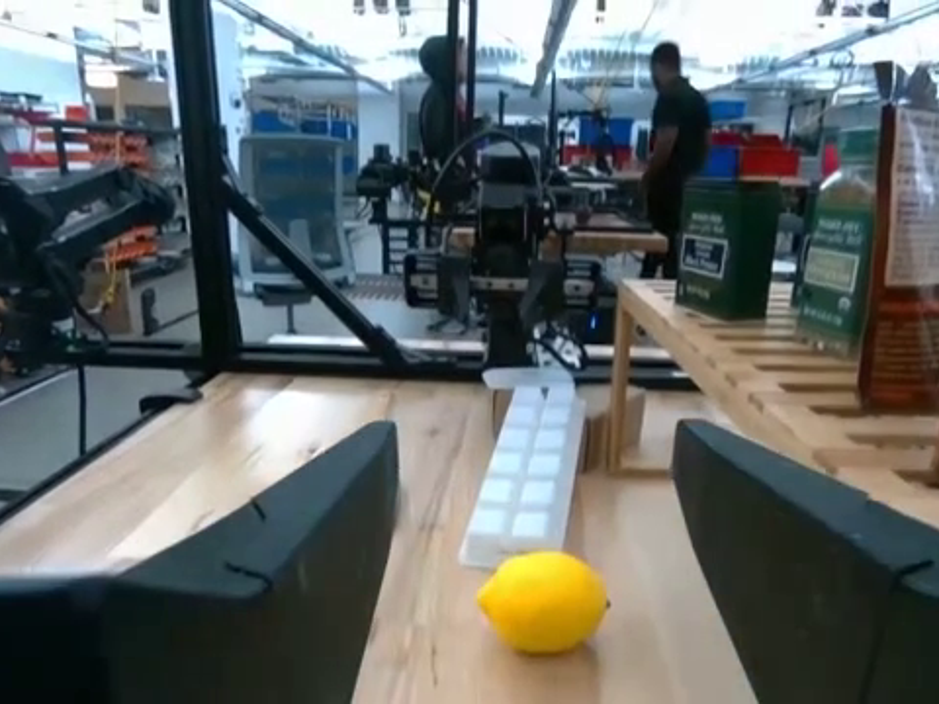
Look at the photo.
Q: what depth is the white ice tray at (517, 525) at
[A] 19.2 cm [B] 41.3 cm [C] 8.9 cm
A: B
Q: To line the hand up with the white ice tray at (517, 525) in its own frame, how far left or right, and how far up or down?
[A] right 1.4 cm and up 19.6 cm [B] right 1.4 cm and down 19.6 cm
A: B
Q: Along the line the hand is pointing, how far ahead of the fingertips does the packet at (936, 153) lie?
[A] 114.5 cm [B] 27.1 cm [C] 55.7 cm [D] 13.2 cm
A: D
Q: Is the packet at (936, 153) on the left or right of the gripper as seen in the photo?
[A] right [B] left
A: A
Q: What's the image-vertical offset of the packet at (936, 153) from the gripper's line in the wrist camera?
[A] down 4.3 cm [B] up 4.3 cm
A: B
